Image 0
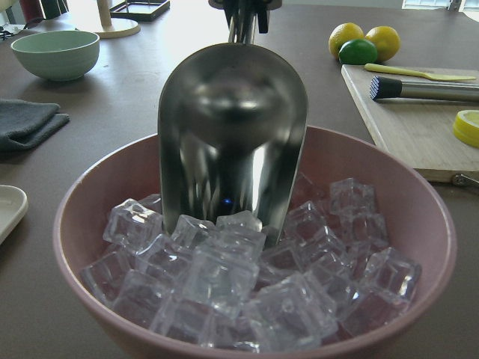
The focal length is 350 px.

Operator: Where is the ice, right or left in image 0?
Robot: left
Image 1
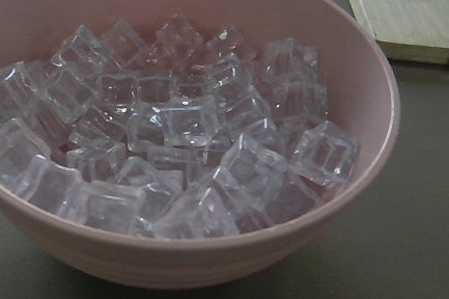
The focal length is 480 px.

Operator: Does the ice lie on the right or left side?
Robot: right
